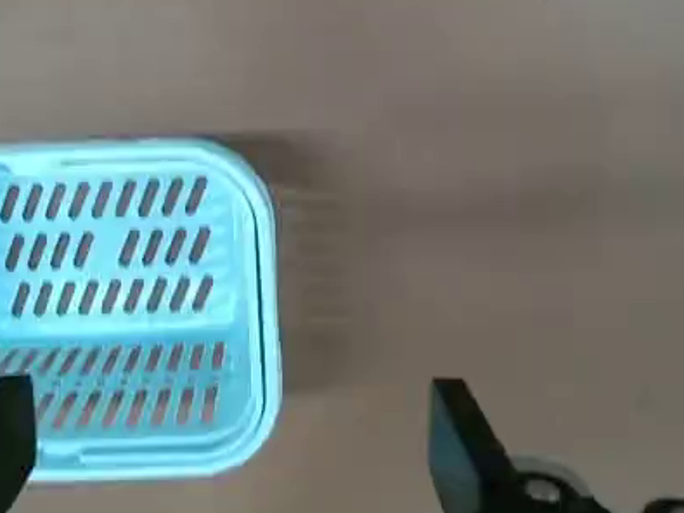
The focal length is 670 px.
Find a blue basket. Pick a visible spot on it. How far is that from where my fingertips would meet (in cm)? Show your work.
Where the fingertips would meet: at (235, 388), depth ≈ 15.6 cm
Blue basket: at (104, 269), depth ≈ 63.4 cm
Forward = object depth - fingertip depth = 63.4 - 15.6 = 47.8 cm
Right of the fingertips ≈ -14.9 cm
Down from the fingertips ≈ 4.3 cm
Distance = √(forward² + right² + down²) = √(47.8² + (-14.9)² + 4.3²) = 50.3 cm
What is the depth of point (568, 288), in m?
0.63
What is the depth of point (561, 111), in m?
0.60
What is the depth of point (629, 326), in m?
0.63
